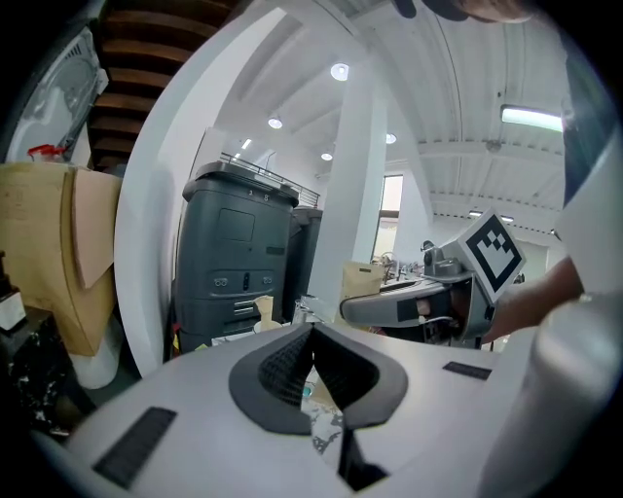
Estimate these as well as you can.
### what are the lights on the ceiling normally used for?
they're used to light up the room.

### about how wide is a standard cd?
about 12 cm

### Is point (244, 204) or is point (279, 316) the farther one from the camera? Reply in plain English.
Point (279, 316).

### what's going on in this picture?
it's a wide fisheye view from a gripper in a bright indoor space, with big storage bins, cardboard and another device with a checkered marker nearby.

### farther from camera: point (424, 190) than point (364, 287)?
yes

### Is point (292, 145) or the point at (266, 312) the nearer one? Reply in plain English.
Pretty sure it's the point at (266, 312).

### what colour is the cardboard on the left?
brown

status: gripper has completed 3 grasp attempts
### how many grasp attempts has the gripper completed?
it has completed 3 grasp attempts.

